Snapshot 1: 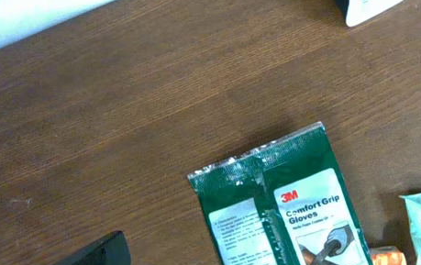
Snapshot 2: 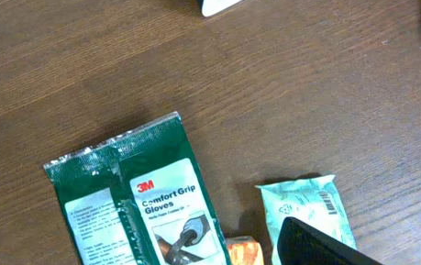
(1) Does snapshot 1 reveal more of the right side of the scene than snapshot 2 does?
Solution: No.
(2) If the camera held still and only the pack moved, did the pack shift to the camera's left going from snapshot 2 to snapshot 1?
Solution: No.
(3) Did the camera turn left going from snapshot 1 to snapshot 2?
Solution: No.
